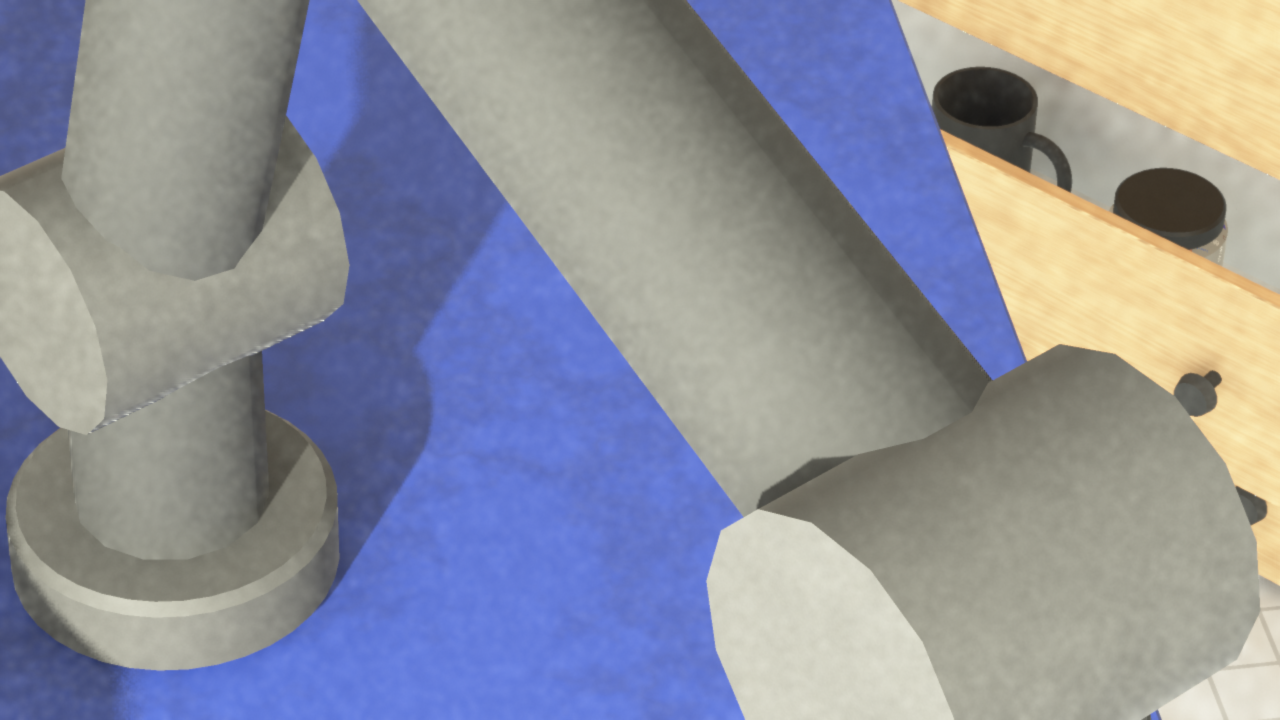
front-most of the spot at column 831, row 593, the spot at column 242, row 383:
spot at column 831, row 593
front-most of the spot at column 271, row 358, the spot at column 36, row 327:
spot at column 36, row 327
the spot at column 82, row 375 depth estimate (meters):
1.33
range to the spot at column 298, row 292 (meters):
1.36
